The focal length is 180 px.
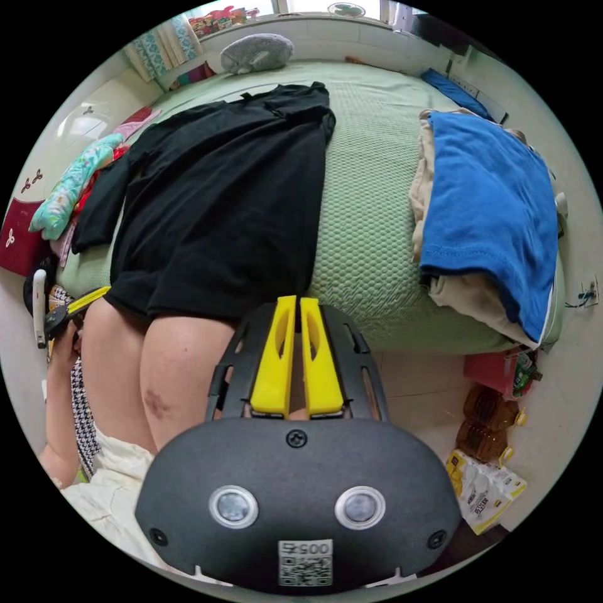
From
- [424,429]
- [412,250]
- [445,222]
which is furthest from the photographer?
[424,429]

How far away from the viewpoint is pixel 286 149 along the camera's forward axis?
0.615 ft

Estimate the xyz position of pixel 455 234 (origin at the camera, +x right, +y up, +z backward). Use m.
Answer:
(0.101, 0.047, -0.085)

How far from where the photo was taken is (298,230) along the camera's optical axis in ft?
0.56

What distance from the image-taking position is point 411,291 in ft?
0.54

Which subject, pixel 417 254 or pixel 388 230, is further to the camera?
pixel 388 230

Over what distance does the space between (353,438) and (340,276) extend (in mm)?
146

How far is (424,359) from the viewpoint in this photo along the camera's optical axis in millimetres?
565

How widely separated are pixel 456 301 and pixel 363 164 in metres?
0.20

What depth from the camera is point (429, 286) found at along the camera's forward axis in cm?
15.8

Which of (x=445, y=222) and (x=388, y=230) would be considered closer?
(x=445, y=222)

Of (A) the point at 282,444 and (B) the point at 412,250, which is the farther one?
(B) the point at 412,250

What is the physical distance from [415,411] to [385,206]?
2.443 ft

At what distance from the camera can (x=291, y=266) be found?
0.558ft

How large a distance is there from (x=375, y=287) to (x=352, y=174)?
0.14 meters

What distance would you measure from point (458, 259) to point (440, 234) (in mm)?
24

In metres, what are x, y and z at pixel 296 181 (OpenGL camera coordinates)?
(-0.008, 0.143, -0.175)

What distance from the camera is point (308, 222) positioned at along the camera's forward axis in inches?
6.67

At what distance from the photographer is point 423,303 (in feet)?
0.55

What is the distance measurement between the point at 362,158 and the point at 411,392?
732 mm

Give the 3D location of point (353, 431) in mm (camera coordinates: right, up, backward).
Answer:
(16, -40, -46)

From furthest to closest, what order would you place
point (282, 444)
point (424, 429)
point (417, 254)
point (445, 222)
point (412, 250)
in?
point (424, 429)
point (412, 250)
point (417, 254)
point (445, 222)
point (282, 444)

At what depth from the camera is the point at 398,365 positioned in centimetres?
56.9
